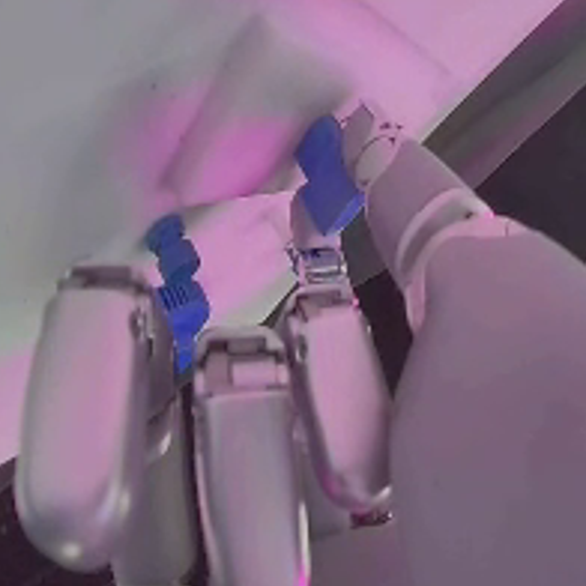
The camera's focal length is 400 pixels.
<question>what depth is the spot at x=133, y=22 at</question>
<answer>6.9 cm</answer>
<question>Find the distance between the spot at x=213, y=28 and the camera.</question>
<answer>8.1 cm</answer>
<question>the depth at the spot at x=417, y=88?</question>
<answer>15.6 cm</answer>
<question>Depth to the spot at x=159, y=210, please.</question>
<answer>12.6 cm</answer>
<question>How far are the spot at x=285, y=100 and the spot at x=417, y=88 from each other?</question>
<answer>7.5 cm</answer>
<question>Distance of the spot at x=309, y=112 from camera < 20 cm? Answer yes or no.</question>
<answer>Yes</answer>
